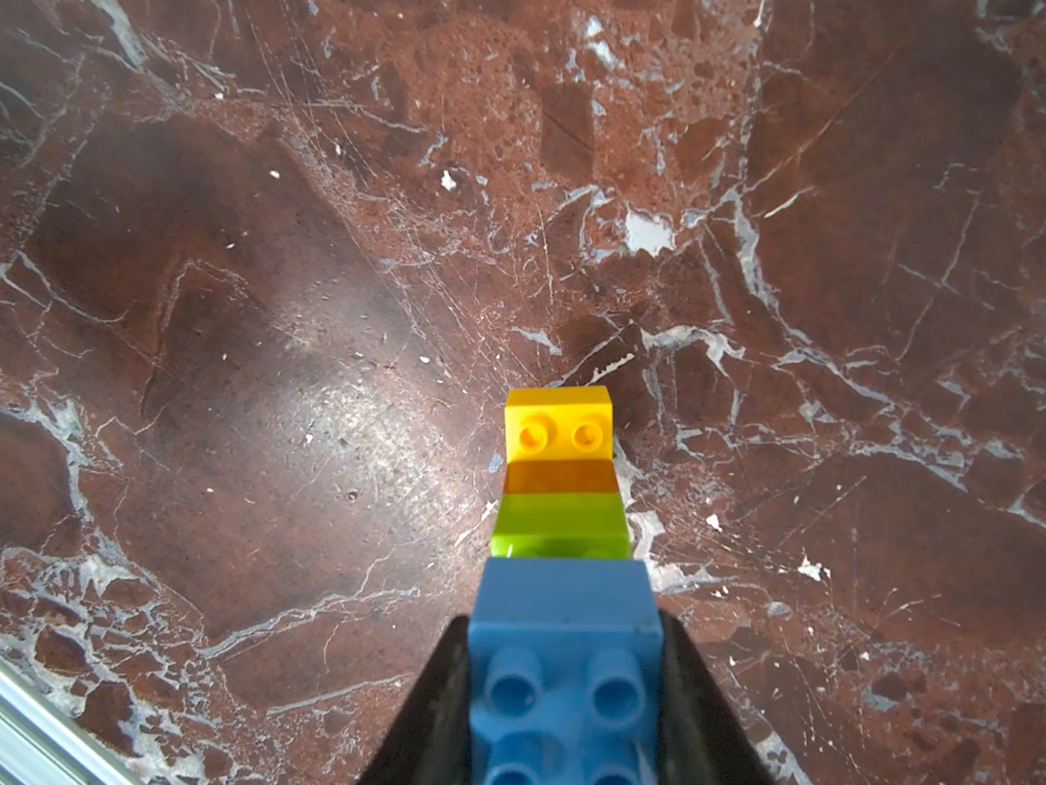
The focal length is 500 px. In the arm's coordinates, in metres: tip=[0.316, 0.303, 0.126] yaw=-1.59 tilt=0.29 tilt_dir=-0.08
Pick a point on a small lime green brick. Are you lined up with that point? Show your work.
Small lime green brick: pixel (549, 525)
Going straight down, the gripper lands at: (564, 636)
Error right in the picture ~ -0.003 m
Error up in the picture ~ 0.008 m
Picture right, in the arm's axes = (cos(yaw), sin(yaw)) = (cos(-1.59), sin(-1.59)) = (-0.019, -1.000)
Picture up, in the arm's axes = (-sin(yaw), cos(yaw)) = (1.000, -0.019)
Move = error right * picture right + error up * picture up = -0.003 * (-0.019, -1.000) + 0.008 * (1.000, -0.019) = (0.008, 0.003) m
Goal = tip + move = (0.316, 0.303) + (0.008, 0.003) = (0.324, 0.306) m
Length of the move = sqrt(0.008**2 + 0.003**2) = 0.009 m
Lined up (within 0.02 m)? 0.009 < 0.02, so yes
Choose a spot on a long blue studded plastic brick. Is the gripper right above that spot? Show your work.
Long blue studded plastic brick: pixel (564, 634)
Going straight down, the gripper lands at: (564, 636)
Error right in the picture ~ 0.000 m
Error up in the picture ~ 0.009 m
Picture right, in the arm's axes = (cos(yaw), sin(yaw)) = (cos(-1.59), sin(-1.59)) = (-0.019, -1.000)
Picture up, in the arm's axes = (-sin(yaw), cos(yaw)) = (1.000, -0.019)
Move = error right * picture right + error up * picture up = 0.000 * (-0.019, -1.000) + 0.009 * (1.000, -0.019) = (0.009, 0.000) m
Goal = tip + move = (0.316, 0.303) + (0.009, 0.000) = (0.325, 0.303) m
Length of the move = sqrt(0.009**2 + 0.000**2) = 0.009 m
Lined up (within 0.02 m)? 0.009 < 0.02, so yes
